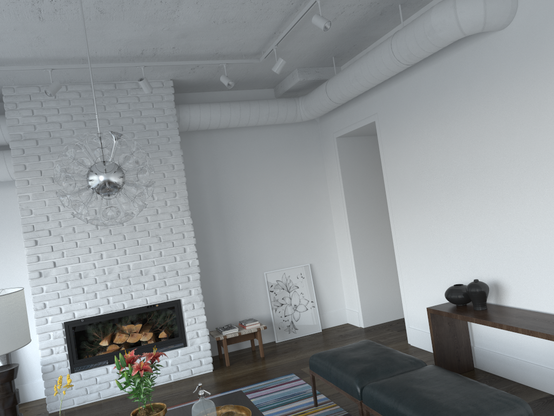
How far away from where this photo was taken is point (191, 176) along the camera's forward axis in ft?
19.2

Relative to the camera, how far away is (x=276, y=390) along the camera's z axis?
437cm

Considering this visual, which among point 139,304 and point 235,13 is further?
point 139,304

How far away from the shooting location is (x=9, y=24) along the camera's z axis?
3.44 metres

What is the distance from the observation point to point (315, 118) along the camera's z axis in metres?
6.47

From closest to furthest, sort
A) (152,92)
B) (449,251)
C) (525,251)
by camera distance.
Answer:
(525,251) < (449,251) < (152,92)

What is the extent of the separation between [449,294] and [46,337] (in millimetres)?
3796

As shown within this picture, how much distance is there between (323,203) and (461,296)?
279 centimetres

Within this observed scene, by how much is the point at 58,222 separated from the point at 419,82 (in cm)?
375

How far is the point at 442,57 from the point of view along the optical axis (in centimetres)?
412

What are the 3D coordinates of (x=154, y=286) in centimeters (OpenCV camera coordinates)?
(-129, 83, 506)

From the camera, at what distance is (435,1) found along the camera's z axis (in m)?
4.12

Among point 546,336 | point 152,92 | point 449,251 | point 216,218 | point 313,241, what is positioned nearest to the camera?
point 546,336

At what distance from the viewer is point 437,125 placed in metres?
4.30

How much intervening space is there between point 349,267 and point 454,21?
3.51 m

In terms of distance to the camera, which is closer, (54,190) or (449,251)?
(449,251)

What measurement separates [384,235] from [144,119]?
3.31 metres

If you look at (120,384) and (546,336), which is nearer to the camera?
(120,384)

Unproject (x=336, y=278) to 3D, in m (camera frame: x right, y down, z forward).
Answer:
(0.80, 0.95, 6.45)

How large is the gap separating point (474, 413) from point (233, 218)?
399 cm

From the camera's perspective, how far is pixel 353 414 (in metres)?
3.67

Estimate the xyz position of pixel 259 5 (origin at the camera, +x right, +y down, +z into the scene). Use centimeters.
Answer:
(-14, -157, 374)

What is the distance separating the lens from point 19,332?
5.66ft
